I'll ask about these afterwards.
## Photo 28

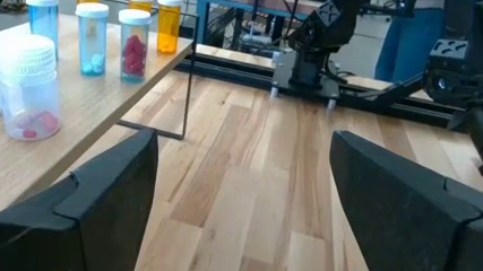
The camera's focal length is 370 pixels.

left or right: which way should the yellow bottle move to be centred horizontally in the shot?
Right.
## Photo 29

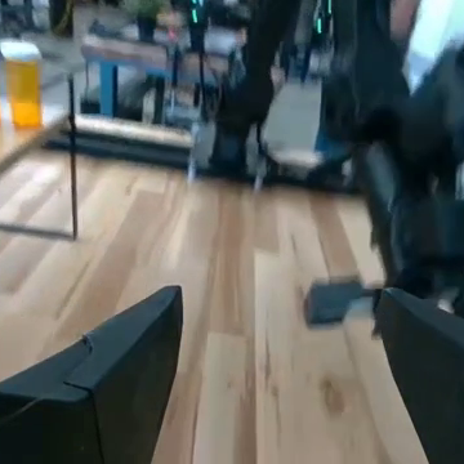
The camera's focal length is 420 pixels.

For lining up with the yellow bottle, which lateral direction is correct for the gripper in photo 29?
Left.
